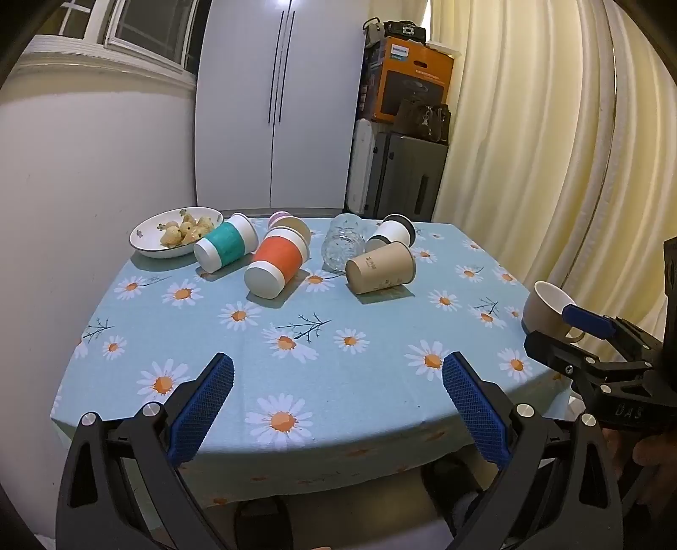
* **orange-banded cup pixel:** (277, 266)
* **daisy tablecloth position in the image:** (271, 338)
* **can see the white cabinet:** yep
